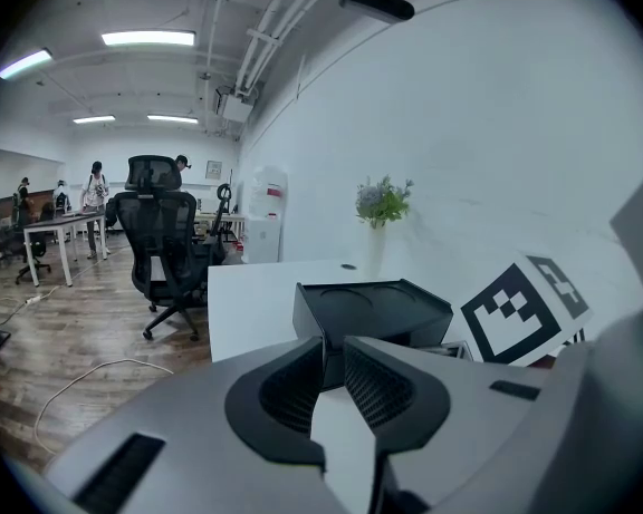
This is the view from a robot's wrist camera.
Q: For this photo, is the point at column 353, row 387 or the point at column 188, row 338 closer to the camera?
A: point at column 353, row 387
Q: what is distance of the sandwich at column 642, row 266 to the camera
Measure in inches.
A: not in frame
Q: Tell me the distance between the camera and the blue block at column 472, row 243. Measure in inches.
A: not in this picture
